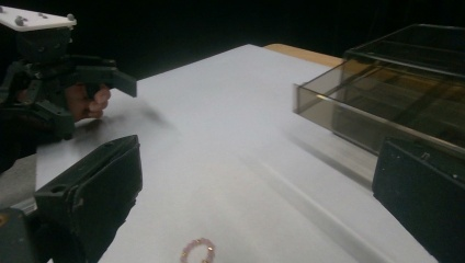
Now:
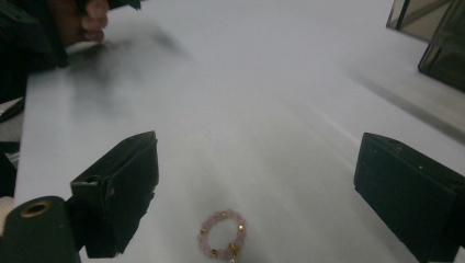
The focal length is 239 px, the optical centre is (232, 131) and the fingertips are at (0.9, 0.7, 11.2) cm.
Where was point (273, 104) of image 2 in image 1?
[234, 161]
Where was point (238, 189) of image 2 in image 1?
[209, 224]
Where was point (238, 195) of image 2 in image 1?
[209, 228]
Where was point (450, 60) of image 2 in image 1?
[349, 126]
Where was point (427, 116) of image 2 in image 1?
[336, 164]
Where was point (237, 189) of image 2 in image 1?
[208, 223]
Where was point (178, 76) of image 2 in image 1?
[163, 143]
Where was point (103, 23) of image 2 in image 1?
[104, 106]
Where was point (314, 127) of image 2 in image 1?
[263, 177]
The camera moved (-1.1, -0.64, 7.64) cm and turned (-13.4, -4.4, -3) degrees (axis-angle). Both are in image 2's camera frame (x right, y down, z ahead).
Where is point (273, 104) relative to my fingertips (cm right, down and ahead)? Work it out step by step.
Same point in image 1: (234, 161)
Lens distortion: small
With the camera's turn undone = (234, 161) rotated by (13.4, 4.4, 3) degrees = (252, 105)
Parallax in x = 252 - 273 = -21 px
Pixels from centre = 252 - 232 = 20 px
Depth = (focal length * move right - pixels from centre * move ahead) / parallax = (239 * (-1.1) - 20 * 7.64) / (-21) = (-262.9 - 152.8) / (-21) = -415.7 / (-21) = 19.8 cm
Right of the camera = (x - centre x) * depth / focal length = (273 - 232) * 19.8 / 239 = 3.4 cm
Down from the camera = (y - centre y) * depth / focal length = (104 - 131) * 19.8 / 239 = -2.2 cm
Offset = (right, down, depth) - fingertips = (3.4, -2.2, 19.8) - (0.9, 0.7, 11.2) = (2.5, -2.9, 8.6) cm
Would closing now pinch that exact spot? no
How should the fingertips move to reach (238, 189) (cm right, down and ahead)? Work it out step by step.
Same point in image 1: (209, 224)
Lens distortion: small
With the camera's turn undone = (209, 224) rotated by (13.4, 4.4, 3) degrees = (225, 163)
Parallax in y = 163 - 189 = -26 px
Pixels from centre = 163 - 131 = 32 px
Depth = (focal length * move down - pixels from centre * move ahead) / parallax = (239 * (-0.64) - 32 * 7.64) / (-26) = (-152.96 - 244.48) / (-26) = -397.44 / (-26) = 15.3 cm
Right of the camera = (x - centre x) * depth / focal length = (238 - 232) * 15.3 / 239 = 0.4 cm
Down from the camera = (y - centre y) * depth / focal length = (189 - 131) * 15.3 / 239 = 3.7 cm
Offset = (right, down, depth) - fingertips = (0.4, 3.7, 15.3) - (0.9, 0.7, 11.2) = (-0.5, 3.0, 4.1) cm
Would closing now pinch that exact spot? no
